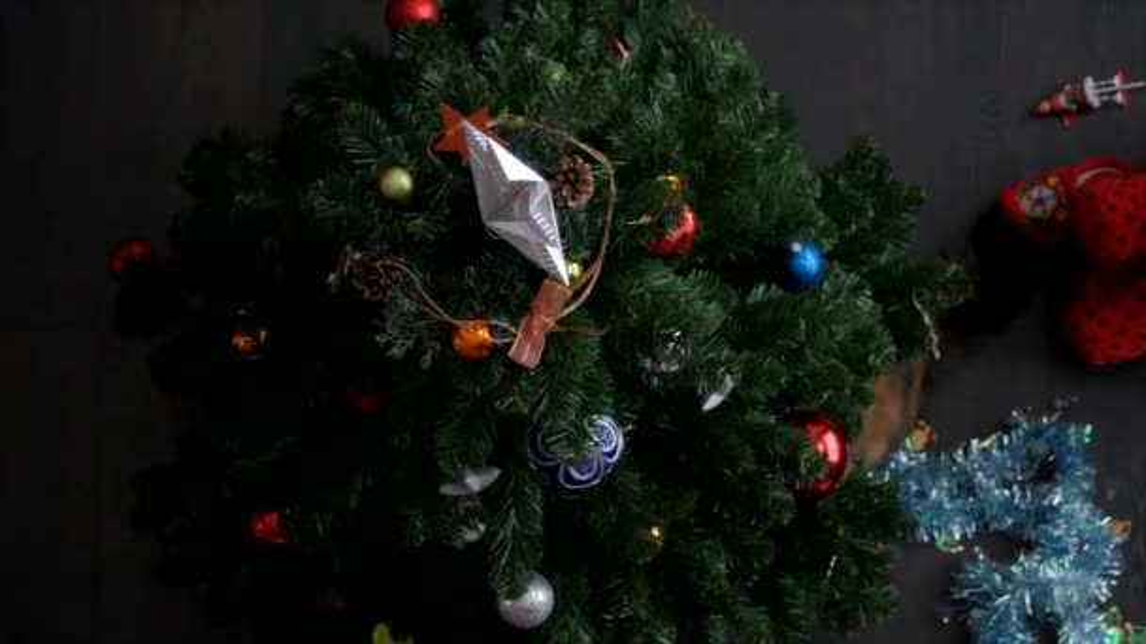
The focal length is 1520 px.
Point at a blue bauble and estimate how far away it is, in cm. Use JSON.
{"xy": [589, 464], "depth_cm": 116.6}
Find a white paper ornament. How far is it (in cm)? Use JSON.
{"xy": [515, 204], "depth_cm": 100.4}
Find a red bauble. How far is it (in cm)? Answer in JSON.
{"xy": [826, 449], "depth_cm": 134.6}
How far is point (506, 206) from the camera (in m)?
1.008
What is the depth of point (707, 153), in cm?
120.0
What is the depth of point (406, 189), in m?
1.059
